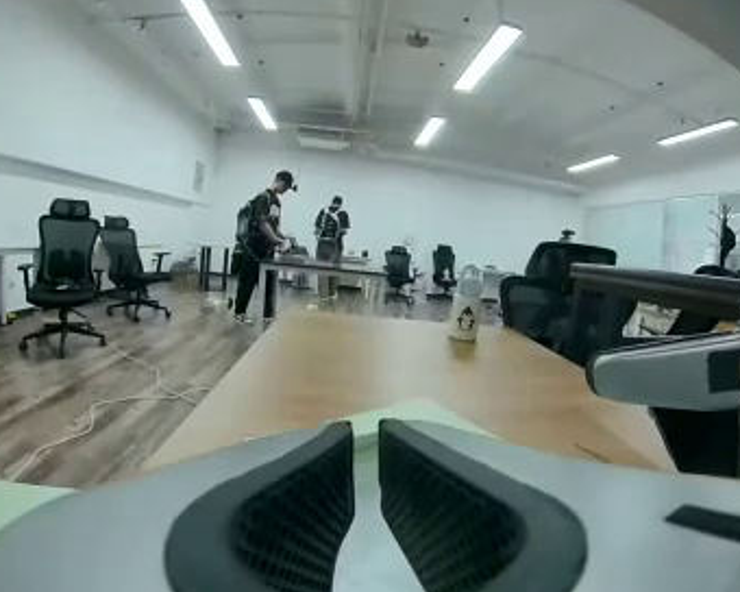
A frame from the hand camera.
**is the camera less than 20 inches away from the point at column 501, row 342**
Nope.

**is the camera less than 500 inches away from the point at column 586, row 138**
Yep.

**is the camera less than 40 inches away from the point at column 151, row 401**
Nope.

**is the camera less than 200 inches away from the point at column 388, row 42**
Yep.

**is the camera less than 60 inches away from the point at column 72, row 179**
Nope.

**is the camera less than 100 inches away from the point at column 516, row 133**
Nope.

